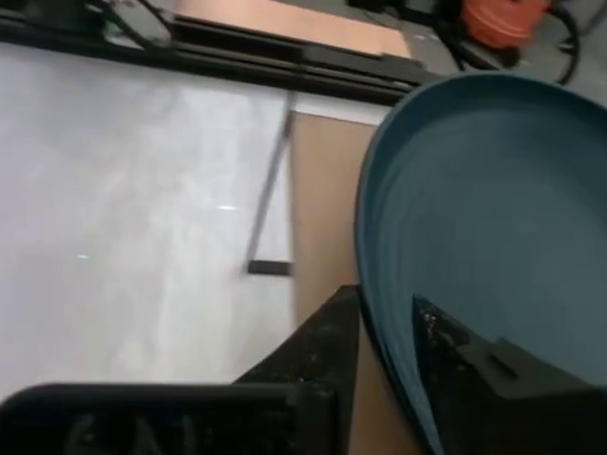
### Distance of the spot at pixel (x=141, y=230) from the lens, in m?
~0.302 m

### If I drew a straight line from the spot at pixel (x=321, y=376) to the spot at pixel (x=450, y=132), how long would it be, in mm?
~147 mm

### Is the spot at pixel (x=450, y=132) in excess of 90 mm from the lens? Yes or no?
Yes

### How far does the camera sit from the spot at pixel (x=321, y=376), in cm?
~6.1 cm

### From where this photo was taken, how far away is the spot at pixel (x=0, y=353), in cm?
~24.0 cm

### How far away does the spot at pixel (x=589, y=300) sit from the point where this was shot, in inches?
~6.3 in

